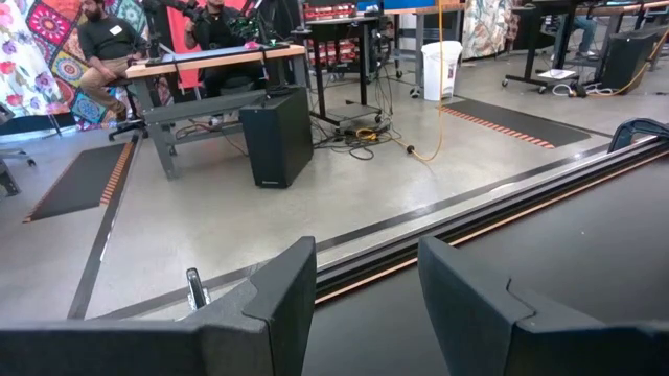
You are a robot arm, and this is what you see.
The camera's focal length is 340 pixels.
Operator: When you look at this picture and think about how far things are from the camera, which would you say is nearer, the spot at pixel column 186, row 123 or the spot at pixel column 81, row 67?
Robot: the spot at pixel column 186, row 123
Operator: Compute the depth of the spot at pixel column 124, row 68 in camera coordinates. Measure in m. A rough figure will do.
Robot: 3.2 m
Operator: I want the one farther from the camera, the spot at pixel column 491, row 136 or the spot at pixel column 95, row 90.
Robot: the spot at pixel column 95, row 90
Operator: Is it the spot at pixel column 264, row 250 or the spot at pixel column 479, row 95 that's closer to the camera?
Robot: the spot at pixel column 264, row 250
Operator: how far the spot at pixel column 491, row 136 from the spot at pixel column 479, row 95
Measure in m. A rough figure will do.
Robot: 1.2 m
